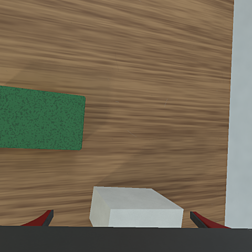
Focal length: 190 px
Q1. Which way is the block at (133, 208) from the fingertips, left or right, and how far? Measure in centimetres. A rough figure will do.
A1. 2 cm right

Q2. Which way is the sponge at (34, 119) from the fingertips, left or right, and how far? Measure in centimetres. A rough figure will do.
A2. 9 cm left

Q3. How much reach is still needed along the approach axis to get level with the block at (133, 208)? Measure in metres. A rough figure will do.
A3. 0.08 m

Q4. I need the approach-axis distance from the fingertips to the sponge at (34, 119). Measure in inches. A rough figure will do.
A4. 3 in

